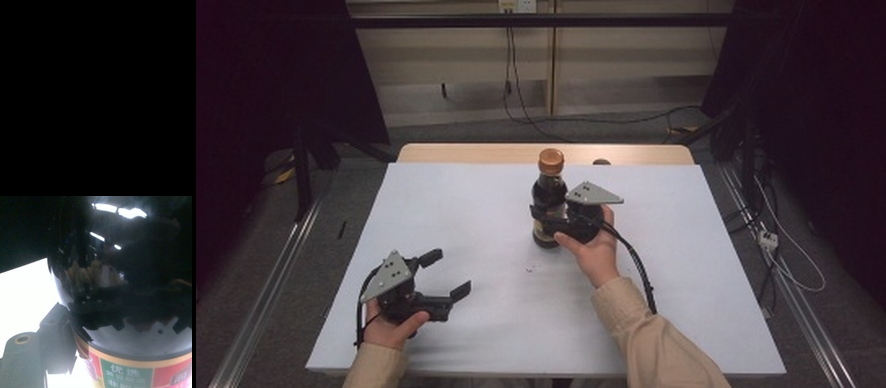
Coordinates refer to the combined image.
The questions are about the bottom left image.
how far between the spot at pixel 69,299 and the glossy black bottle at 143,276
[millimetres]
roughly 28 millimetres
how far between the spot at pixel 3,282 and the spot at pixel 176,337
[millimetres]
roughly 405 millimetres
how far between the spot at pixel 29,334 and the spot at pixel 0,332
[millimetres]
roughly 222 millimetres
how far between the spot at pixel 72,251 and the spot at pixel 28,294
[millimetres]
roughly 311 millimetres
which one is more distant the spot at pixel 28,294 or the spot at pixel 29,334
The spot at pixel 28,294 is more distant.
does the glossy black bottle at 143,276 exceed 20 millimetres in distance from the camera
Yes
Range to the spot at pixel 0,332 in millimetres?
Estimated at 265 millimetres.
